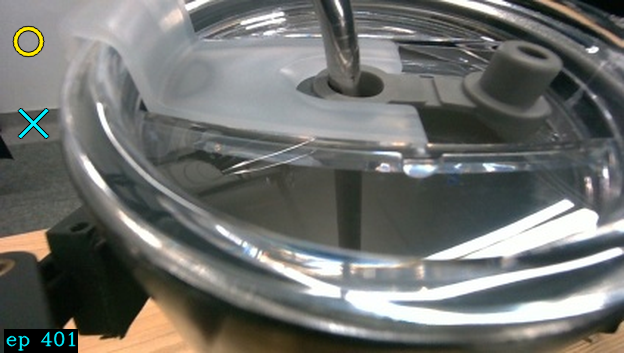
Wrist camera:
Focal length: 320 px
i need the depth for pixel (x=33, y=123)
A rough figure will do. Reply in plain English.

Maybe 145 centimeters.

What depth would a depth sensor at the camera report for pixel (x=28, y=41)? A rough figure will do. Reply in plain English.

Somewhere near 126 centimeters.

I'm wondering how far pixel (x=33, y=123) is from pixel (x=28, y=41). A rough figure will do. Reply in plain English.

They're about 38 centimeters apart.

